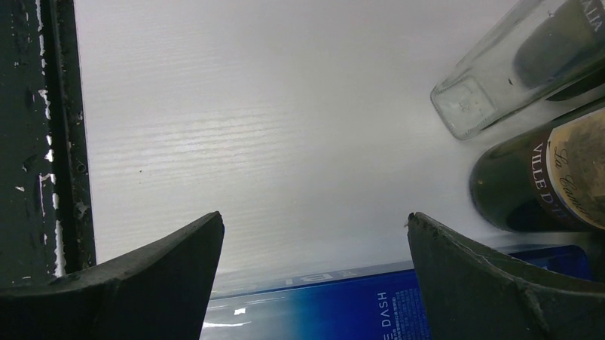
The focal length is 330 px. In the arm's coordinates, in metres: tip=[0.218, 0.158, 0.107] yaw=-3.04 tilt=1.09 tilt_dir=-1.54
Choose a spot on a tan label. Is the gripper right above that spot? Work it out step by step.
Tan label: pixel (593, 143)
Where the gripper would land: (297, 230)
Offset right in the image ≈ 0.134 m
Offset up in the image ≈ 0.036 m
Image right, in the arm's axes = (cos(yaw), sin(yaw)) = (cos(-3.04), sin(-3.04)) = (-0.995, -0.101)
Image up, in the arm's axes = (-sin(yaw), cos(yaw)) = (0.101, -0.995)
Move = offset right × image right + offset up × image up = 0.134 × (-0.995, -0.101) + 0.036 × (0.101, -0.995) = (-0.130, -0.049) m
New position = tip + move = (0.218, 0.158) + (-0.130, -0.049) = (0.088, 0.109) m
Distance to move = √((-0.130)² + (-0.049)²) = 0.139 m
Lined up (within 0.02 m)? 0.139 ≥ 0.02, so no
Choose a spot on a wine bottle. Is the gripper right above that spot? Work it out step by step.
Wine bottle: pixel (555, 179)
Where the gripper would land: (297, 230)
Offset right in the image ≈ 0.136 m
Offset up in the image ≈ 0.023 m
Image right, in the arm's axes = (cos(yaw), sin(yaw)) = (cos(-3.04), sin(-3.04)) = (-0.995, -0.101)
Image up, in the arm's axes = (-sin(yaw), cos(yaw)) = (0.101, -0.995)
Move = offset right × image right + offset up × image up = 0.136 × (-0.995, -0.101) + 0.023 × (0.101, -0.995) = (-0.133, -0.037) m
New position = tip + move = (0.218, 0.158) + (-0.133, -0.037) = (0.085, 0.121) m
Distance to move = √((-0.133)² + (-0.037)²) = 0.138 m
Lined up (within 0.02 m)? 0.138 ≥ 0.02, so no
